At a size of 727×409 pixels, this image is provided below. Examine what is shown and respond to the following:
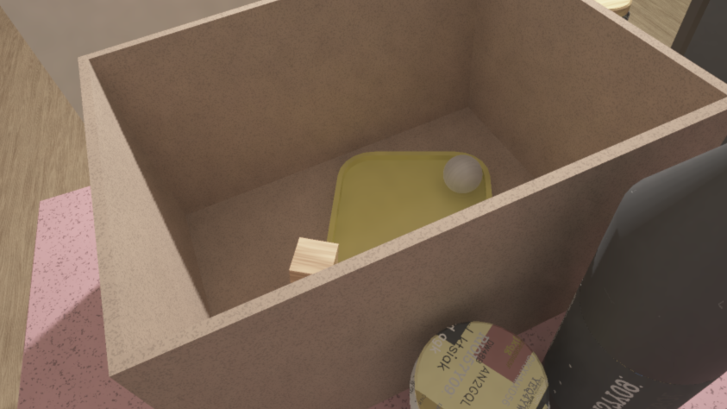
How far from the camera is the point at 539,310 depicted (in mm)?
431

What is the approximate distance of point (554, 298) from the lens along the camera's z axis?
1.399ft

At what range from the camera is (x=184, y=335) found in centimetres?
24.5

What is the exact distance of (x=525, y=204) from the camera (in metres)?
0.284

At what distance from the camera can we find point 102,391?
0.460 m

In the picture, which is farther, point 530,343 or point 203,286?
point 203,286

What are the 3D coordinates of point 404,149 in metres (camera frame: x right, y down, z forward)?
(0.052, -0.068, 0.613)

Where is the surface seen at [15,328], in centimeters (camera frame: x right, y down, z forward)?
(-112.9, 40.2, 159.7)

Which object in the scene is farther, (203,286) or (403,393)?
(203,286)

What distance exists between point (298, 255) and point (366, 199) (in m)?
0.131

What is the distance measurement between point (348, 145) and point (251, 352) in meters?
0.373

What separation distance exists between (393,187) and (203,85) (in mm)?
234

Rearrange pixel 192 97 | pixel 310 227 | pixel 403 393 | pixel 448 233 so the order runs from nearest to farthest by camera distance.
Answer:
pixel 448 233 < pixel 403 393 < pixel 192 97 < pixel 310 227

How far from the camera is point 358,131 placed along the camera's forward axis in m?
0.601

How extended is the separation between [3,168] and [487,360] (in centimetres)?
241.1

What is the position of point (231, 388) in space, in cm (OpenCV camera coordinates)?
(-7.9, 11.0, 29.6)

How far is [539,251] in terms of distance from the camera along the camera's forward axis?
34.1 centimetres

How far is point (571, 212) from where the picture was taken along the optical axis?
31.8 cm

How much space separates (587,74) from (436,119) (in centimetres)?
24.1

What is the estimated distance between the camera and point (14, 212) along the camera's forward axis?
6.309 feet

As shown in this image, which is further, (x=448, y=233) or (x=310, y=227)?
(x=310, y=227)

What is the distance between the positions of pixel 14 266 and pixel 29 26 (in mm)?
1340

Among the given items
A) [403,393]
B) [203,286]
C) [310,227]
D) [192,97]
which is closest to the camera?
[403,393]
